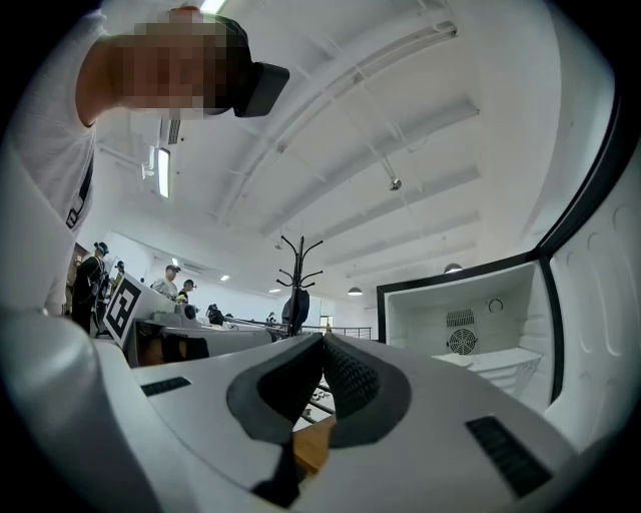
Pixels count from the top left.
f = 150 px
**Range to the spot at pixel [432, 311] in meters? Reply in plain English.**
Estimated at 0.49 meters.

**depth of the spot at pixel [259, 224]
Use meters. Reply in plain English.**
It's about 4.82 meters away.

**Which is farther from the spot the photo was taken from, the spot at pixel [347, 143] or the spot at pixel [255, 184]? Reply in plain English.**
Looks like the spot at pixel [255, 184].

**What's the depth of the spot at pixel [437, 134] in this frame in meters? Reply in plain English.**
About 2.05 meters.

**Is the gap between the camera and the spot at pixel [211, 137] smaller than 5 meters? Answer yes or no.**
yes

